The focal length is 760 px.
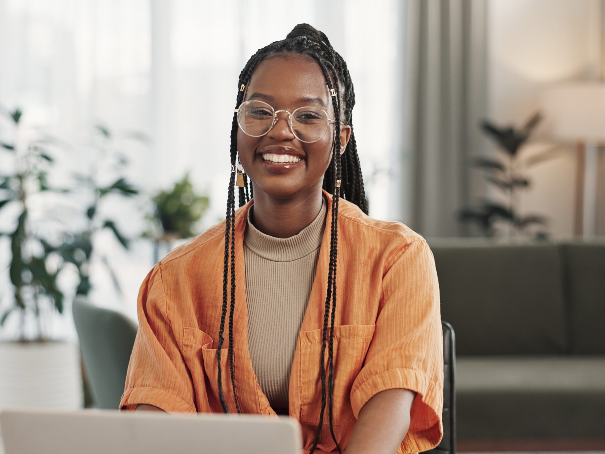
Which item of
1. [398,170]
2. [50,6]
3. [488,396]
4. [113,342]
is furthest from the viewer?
[398,170]

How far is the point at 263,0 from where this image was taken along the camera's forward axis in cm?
379

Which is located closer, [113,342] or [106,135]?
[113,342]

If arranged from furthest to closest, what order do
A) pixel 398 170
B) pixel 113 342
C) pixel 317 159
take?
1. pixel 398 170
2. pixel 113 342
3. pixel 317 159

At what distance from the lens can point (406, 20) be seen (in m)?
4.07

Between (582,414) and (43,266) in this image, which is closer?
(582,414)

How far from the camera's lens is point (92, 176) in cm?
329

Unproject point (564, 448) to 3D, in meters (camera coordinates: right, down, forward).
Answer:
(0.75, 0.64, 2.19)

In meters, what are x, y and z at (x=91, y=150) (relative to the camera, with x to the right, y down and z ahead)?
(-0.96, -0.35, 3.48)

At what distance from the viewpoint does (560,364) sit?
2.45 m

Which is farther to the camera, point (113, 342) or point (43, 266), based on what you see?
point (43, 266)

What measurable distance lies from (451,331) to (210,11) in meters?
2.79

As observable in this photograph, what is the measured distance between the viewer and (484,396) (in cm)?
217

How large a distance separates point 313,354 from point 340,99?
0.40 metres

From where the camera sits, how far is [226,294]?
1.17m

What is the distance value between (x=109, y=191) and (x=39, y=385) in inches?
30.5

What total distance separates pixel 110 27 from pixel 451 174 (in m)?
1.95

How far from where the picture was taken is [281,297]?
118cm

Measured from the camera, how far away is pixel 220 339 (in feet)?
3.74

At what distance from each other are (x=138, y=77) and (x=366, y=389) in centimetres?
283

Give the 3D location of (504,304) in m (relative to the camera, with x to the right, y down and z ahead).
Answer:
(0.69, 0.26, 2.61)

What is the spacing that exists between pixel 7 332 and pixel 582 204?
3070 millimetres

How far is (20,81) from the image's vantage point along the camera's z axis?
3.37 meters
